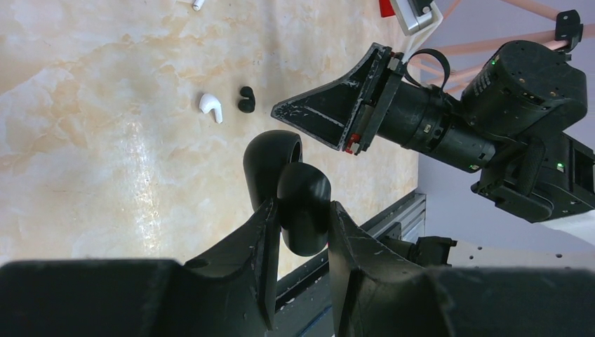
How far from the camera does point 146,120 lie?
241 millimetres

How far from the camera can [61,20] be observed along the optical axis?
19.3 cm

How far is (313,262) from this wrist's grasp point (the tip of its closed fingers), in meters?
0.322

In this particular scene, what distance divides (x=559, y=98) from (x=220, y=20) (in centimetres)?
28.2

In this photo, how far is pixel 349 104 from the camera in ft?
0.927

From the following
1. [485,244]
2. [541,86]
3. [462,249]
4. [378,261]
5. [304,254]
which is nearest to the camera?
[378,261]

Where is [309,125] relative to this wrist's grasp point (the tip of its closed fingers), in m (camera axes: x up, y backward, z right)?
(0.062, -0.150, 0.006)

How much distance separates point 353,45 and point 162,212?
1.272 feet

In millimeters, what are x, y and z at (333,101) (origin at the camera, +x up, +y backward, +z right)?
(63, -285, 29)

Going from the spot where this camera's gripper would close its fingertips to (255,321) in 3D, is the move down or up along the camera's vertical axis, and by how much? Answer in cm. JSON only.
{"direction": "down", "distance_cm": 1.9}

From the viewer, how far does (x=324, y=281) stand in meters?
0.471

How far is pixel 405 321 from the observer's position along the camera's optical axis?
0.044 m

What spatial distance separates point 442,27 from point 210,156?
0.722 metres

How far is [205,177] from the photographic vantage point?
28.9cm

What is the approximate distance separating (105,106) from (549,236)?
0.908m

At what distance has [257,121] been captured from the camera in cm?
33.7

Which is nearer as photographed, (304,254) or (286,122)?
(304,254)

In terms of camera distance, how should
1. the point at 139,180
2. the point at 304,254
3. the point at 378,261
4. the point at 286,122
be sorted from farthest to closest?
1. the point at 286,122
2. the point at 139,180
3. the point at 304,254
4. the point at 378,261

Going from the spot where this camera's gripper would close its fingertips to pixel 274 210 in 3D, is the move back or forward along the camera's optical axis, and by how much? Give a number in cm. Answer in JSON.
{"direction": "back", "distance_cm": 2.3}

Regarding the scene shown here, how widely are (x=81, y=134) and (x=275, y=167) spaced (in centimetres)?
16.0

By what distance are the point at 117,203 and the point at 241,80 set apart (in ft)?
0.539

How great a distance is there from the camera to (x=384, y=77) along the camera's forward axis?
10.29 inches

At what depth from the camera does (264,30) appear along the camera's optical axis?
33.2 centimetres

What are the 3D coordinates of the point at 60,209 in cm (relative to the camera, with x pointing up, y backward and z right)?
(-2.8, -20.1, -16.2)

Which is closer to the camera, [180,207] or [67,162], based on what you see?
[67,162]

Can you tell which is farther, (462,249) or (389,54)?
(462,249)

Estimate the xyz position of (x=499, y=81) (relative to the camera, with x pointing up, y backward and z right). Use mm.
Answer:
(62, -215, 141)
